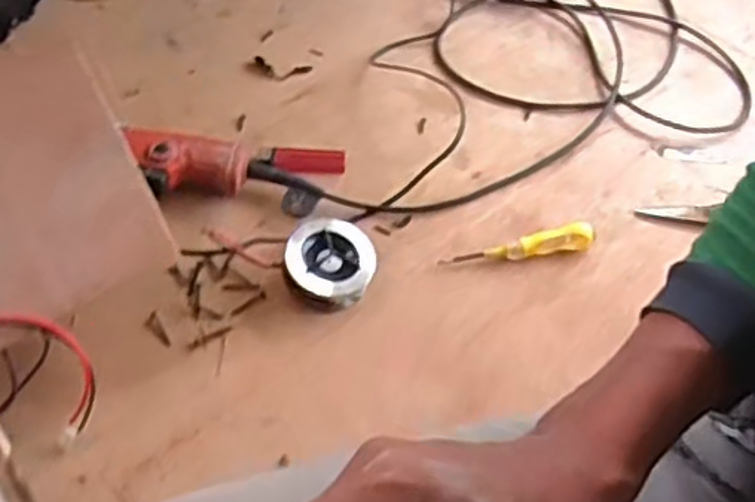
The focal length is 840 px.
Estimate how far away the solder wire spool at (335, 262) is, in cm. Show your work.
Edge pixels: (282, 261), (377, 261)
Actual span across the view: about 7.8 cm
Apparent span = 377 - 282 = 95 px
Distance from the camera = focal length * actual span / apparent span = 840 * 7.8 / 95 = 69.0 cm
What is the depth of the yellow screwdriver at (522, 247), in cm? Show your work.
Edge pixels: (449, 259), (594, 234)
Actual span across the view: about 12.6 cm
Apparent span = sqrt((594 - 449)^2 + (259 - 234)^2) = 147 px
Distance from the camera = focal length * actual span / apparent span = 840 * 12.6 / 147 = 72.0 cm
